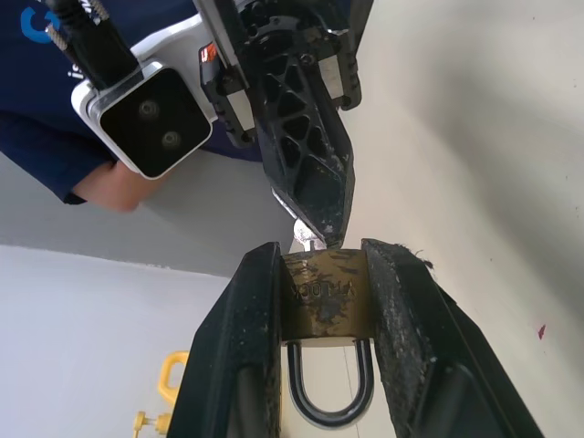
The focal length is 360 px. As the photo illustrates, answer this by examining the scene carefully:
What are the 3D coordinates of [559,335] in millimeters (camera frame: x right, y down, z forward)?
(111, 48, 148)

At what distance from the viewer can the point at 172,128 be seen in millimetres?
167

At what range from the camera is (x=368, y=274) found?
3.66 inches

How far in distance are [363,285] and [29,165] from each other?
0.60 metres

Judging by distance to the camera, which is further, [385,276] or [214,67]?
[214,67]

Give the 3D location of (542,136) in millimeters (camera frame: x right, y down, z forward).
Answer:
(120, -40, 171)

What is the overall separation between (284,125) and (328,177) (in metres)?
0.03

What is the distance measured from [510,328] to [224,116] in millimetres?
168

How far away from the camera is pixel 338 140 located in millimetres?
125

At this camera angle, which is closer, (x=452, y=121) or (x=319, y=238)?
(x=319, y=238)

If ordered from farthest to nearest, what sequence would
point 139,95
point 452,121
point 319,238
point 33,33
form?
point 33,33
point 452,121
point 139,95
point 319,238

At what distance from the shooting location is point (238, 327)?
6.4cm

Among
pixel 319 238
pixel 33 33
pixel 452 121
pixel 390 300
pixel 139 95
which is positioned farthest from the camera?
pixel 33 33

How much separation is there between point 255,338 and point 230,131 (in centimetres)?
12.6

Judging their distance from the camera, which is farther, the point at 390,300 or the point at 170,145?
the point at 170,145

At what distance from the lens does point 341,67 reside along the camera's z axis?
0.468 ft

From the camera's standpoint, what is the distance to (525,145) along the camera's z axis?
0.592ft

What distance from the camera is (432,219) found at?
25.4cm

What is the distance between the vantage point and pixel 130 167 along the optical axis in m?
0.17

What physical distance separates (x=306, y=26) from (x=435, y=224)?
0.17 meters

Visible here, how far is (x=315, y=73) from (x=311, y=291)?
3.14 inches

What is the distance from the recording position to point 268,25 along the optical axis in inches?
5.15

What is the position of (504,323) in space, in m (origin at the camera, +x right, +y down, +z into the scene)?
(0.106, 0.052, 0.178)
